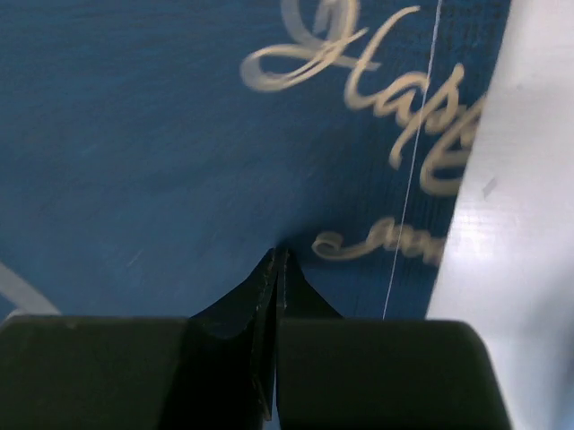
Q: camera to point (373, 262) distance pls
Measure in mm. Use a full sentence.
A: Along the camera's viewing axis, point (373, 262) is 143 mm out.
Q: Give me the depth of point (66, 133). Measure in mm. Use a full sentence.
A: Judging by eye, point (66, 133) is 140 mm from the camera.
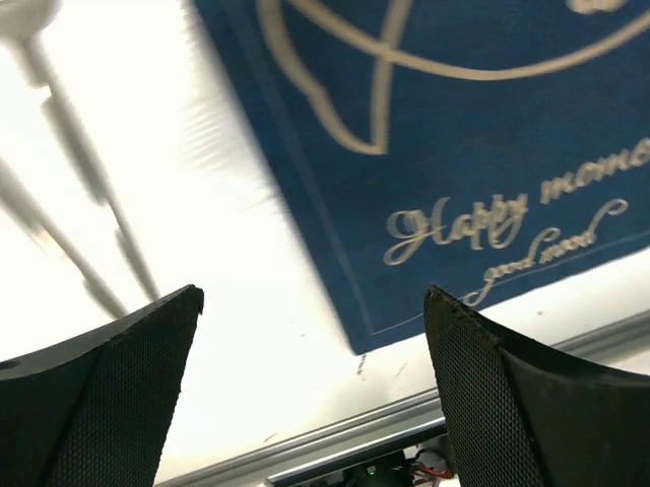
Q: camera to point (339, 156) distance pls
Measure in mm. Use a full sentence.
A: Along the camera's viewing axis, point (339, 156) is 206 mm out.
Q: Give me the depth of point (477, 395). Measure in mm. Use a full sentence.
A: Judging by eye, point (477, 395) is 95 mm from the camera.
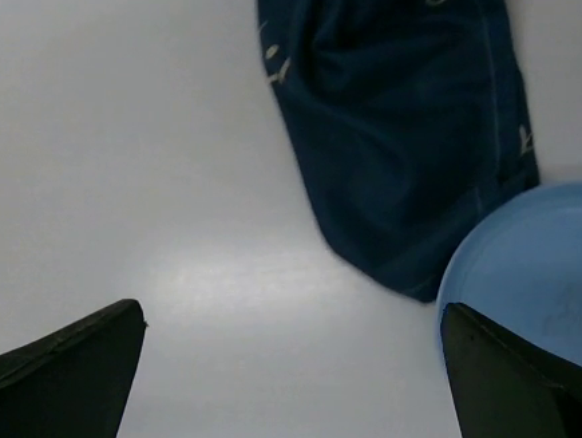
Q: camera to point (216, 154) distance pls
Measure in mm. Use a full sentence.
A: Along the camera's viewing axis, point (216, 154) is 465 mm out.
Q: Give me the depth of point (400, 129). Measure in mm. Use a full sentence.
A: Judging by eye, point (400, 129) is 390 mm from the camera.
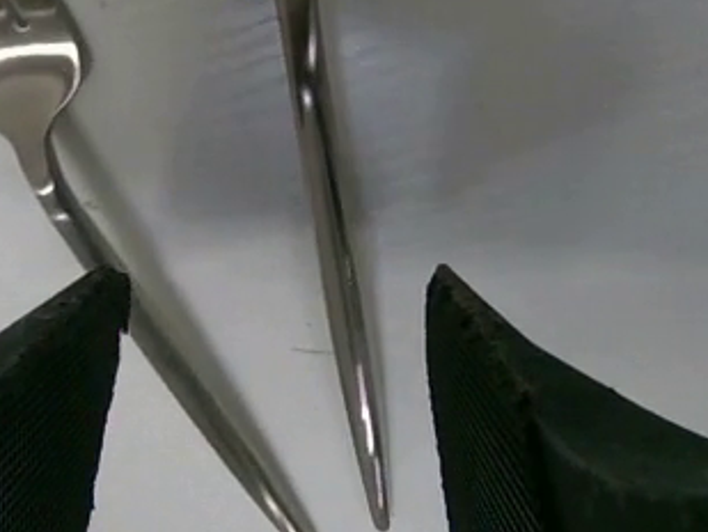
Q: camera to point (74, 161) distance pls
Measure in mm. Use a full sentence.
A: Along the camera's viewing axis, point (74, 161) is 153 mm out.
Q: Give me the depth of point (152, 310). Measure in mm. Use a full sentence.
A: Judging by eye, point (152, 310) is 182 mm from the camera.
